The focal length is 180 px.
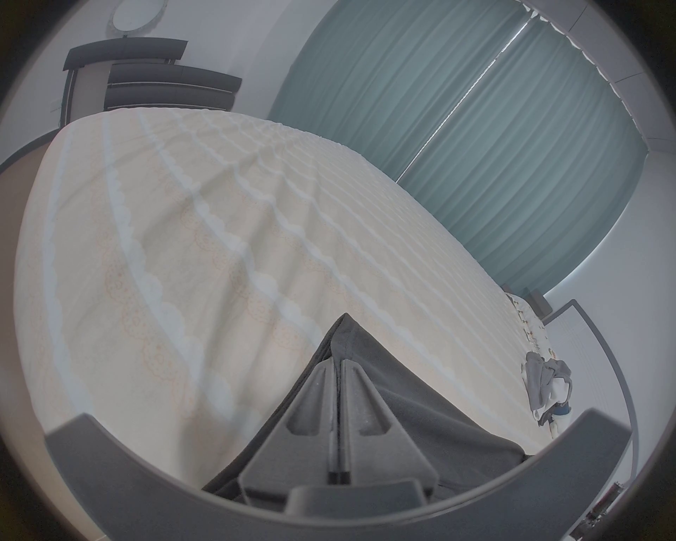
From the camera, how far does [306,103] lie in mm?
1385

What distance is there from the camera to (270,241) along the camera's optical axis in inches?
6.74

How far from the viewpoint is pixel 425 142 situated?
1.168 metres

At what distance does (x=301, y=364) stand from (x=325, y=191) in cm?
29.7

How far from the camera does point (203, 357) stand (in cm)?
8.5

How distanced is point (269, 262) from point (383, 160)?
1597mm

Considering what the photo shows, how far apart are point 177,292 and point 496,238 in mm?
1813

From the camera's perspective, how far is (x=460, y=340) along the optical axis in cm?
25.1

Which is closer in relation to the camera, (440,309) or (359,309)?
(359,309)

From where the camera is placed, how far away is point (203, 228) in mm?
138

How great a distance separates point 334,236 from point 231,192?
138 millimetres

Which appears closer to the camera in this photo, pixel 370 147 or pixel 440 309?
pixel 440 309

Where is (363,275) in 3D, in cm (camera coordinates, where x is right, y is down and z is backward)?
(3.3, 0.7, -22.0)

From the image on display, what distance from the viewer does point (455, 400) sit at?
0.162m

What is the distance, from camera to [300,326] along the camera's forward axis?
5.21 inches

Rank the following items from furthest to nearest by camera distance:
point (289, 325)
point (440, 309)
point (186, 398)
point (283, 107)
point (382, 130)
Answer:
point (283, 107) > point (382, 130) > point (440, 309) > point (289, 325) > point (186, 398)

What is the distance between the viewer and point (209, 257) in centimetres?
12.7

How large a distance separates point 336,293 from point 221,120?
48.9 cm

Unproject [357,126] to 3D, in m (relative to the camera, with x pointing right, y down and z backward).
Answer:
(0.180, -1.246, -1.335)

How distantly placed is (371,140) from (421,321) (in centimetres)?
163.1

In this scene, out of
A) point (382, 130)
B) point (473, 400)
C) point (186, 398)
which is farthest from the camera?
point (382, 130)

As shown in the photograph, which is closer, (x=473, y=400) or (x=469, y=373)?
(x=473, y=400)

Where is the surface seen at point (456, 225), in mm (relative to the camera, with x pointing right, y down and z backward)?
(986, -366, -1317)
